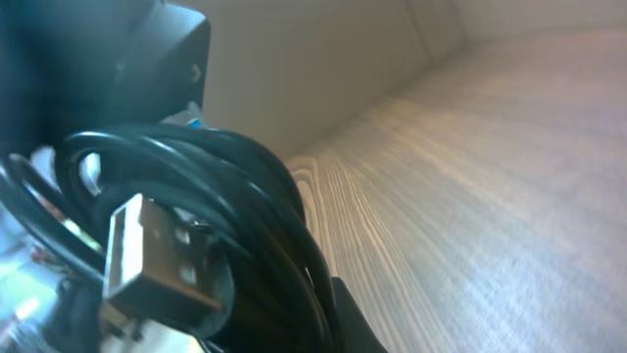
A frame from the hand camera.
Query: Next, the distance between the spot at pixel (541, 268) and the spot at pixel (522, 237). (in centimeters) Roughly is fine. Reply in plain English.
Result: About 4 centimeters.
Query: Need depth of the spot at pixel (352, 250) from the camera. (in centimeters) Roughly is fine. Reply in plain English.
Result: Around 46 centimeters.
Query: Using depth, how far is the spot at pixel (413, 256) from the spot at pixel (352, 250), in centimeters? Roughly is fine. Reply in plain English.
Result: About 10 centimeters, straight-line.
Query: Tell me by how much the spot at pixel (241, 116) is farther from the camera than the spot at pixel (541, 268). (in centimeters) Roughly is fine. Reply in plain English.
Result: Something like 63 centimeters.
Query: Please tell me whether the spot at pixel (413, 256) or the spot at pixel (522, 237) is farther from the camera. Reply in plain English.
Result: The spot at pixel (413, 256), by depth.
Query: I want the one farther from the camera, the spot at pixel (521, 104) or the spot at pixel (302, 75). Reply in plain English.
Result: The spot at pixel (302, 75) is more distant.
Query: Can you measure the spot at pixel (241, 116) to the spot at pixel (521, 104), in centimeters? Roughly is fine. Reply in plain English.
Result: That's roughly 68 centimeters.
